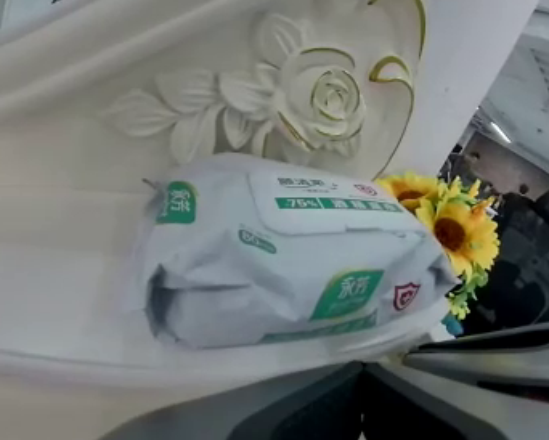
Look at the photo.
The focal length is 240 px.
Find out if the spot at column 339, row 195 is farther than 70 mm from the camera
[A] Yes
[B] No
A
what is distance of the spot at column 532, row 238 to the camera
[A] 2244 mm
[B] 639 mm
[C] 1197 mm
B
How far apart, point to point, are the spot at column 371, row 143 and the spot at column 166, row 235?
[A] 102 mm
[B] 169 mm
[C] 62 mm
B
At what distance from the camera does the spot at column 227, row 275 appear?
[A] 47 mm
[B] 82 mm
B
